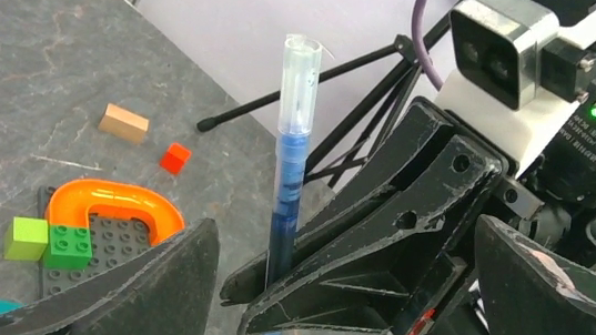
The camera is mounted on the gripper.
Question: If the photo is rotated 180 degrees, on which side of the translucent pen cap at (303, 50) does the orange arch at (87, 195) appear, left or right?
Answer: right

Question: Suppose two copies of the orange arch at (87, 195) slid sideways at the same speed in opposite directions. Which way, left or right, is the one that exits the photo last going?
Answer: right

Question: Adding atmospheric haze in post, where far objects fade toward gray, which of the translucent pen cap at (303, 50) or the orange arch at (87, 195) would keep more of its original color?
Answer: the translucent pen cap

Question: Towing the orange arch at (87, 195) and the translucent pen cap at (303, 50) away from the lens together, is the translucent pen cap at (303, 50) the trailing one?
Answer: yes

